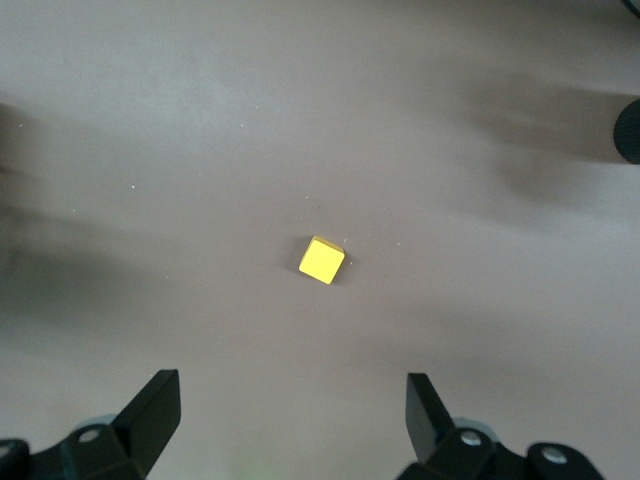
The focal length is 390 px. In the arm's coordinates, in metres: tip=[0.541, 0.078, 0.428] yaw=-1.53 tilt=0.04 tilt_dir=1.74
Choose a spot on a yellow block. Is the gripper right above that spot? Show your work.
Yellow block: at (323, 257)
Spot straight below the gripper: (322, 250)
Error right in the picture ~ 0.002 m
Error up in the picture ~ -0.010 m
Picture right, in the arm's axes = (cos(yaw), sin(yaw)) = (cos(-1.53), sin(-1.53)) = (0.041, -0.999)
Picture up, in the arm's axes = (-sin(yaw), cos(yaw)) = (0.999, 0.041)
Move = error right * picture right + error up * picture up = 0.002 * (0.041, -0.999) + (-0.010) * (0.999, 0.041) = (-0.010, -0.002) m
Goal = tip + move = (0.541, 0.078) + (-0.010, -0.002) = (0.531, 0.076) m
Length of the move = sqrt((-0.010)**2 + (-0.002)**2) = 0.010 m
Lined up (within 0.02 m)? 0.010 < 0.02, so yes
